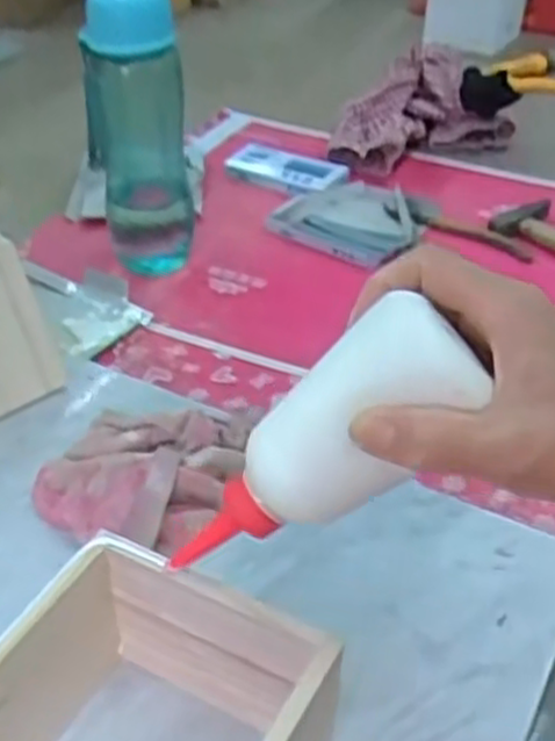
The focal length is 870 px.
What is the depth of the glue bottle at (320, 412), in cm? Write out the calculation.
Opposite edges: (171, 569), (440, 312)
True size ≈ 15.1 cm
Size in the image = sqrt((440 - 171)^2 + (569 - 312)^2) = 372 px
Distance from the camera = focal length * true size / size in the image = 870 * 15.1 / 372 = 35.3 cm
